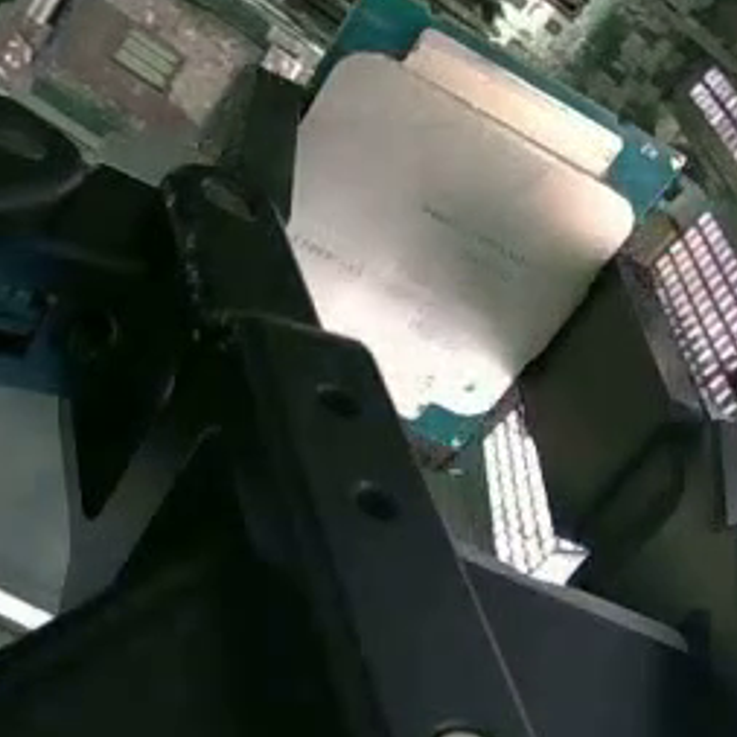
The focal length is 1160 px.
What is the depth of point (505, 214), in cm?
14.1
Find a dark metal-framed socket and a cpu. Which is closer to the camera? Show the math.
Dark metal-framed socket: at (126, 45), depth ≈ 37.2 cm
Cpu: at (458, 222), depth ≈ 14.2 cm
Compare the depths: 14.2 < 37.2
Closer to the camera: cpu
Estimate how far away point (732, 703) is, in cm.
8.3
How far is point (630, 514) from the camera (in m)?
0.121
